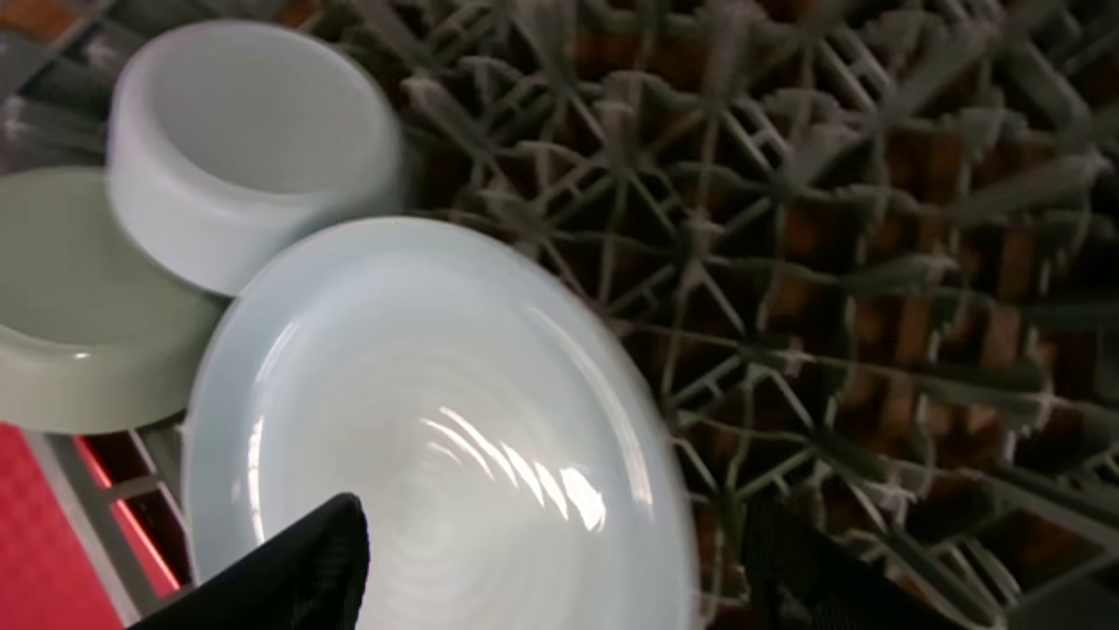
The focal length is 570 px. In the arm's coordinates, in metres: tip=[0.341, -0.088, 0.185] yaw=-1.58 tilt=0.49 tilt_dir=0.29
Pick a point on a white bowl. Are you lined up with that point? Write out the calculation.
White bowl: pixel (257, 149)
Going straight down, the gripper lands at: (614, 400)
Error right in the image ≈ -0.128 m
Error up in the image ≈ 0.099 m
Image right, in the arm's axes = (cos(yaw), sin(yaw)) = (cos(-1.58), sin(-1.58)) = (-0.009, -1.000)
Image up, in the arm's axes = (-sin(yaw), cos(yaw)) = (1.000, -0.009)
Move = error right × image right + error up × image up = -0.128 × (-0.009, -1.000) + 0.099 × (1.000, -0.009) = (0.100, 0.127) m
Target = tip + move = (0.341, -0.088) + (0.100, 0.127) = (0.441, 0.039) m
Distance to move = √(0.100² + 0.127²) = 0.162 m
Lined up (within 0.02 m)? 0.162 ≥ 0.02, so no
